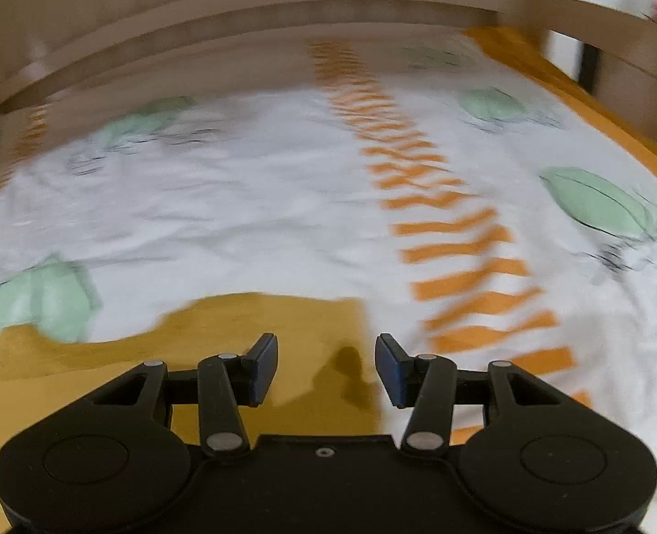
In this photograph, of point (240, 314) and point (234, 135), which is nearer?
point (240, 314)

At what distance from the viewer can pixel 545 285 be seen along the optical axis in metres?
0.202

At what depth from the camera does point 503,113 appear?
40.1 cm

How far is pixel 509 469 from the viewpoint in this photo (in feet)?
0.145

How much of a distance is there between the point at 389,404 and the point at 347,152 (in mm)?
250

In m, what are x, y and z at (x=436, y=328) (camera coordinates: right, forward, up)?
(0.064, 0.194, -0.037)

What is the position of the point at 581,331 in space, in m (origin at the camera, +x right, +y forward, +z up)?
(0.163, 0.173, -0.042)

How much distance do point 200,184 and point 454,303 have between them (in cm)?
26.7

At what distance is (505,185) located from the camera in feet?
0.945

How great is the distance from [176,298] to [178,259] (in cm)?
3.6

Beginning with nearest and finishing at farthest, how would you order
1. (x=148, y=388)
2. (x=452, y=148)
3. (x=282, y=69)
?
(x=148, y=388) < (x=452, y=148) < (x=282, y=69)

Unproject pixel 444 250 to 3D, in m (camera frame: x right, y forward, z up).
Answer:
(0.084, 0.239, 0.012)

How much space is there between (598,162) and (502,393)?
1.303 ft

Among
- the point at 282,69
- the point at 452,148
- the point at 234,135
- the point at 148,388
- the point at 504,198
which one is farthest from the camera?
the point at 282,69

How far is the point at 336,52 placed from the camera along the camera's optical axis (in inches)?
23.89

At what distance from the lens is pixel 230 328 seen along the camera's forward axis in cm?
20.4

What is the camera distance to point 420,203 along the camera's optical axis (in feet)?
0.910

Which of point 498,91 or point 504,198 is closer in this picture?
point 504,198

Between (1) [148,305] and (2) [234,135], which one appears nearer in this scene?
(1) [148,305]

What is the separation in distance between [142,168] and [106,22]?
0.688 meters

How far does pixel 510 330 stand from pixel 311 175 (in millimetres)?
220

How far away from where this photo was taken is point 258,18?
0.672 meters

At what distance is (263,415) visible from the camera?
164 millimetres
